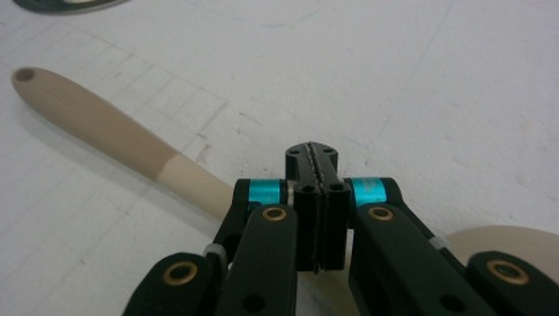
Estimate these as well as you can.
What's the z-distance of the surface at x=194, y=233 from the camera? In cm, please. 11.4 cm
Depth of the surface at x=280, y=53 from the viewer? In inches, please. 6.5 in
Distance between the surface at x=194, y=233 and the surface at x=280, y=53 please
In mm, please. 109 mm
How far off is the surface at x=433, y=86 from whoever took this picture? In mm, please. 142 mm
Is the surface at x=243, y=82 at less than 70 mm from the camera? no
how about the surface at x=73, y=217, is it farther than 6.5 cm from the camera yes
